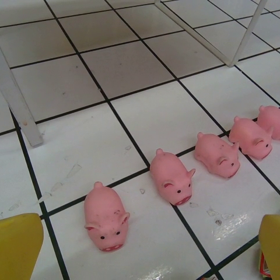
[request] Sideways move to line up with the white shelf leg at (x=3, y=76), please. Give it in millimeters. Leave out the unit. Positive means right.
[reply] -102
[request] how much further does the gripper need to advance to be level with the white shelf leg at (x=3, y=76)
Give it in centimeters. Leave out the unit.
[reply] 9.3
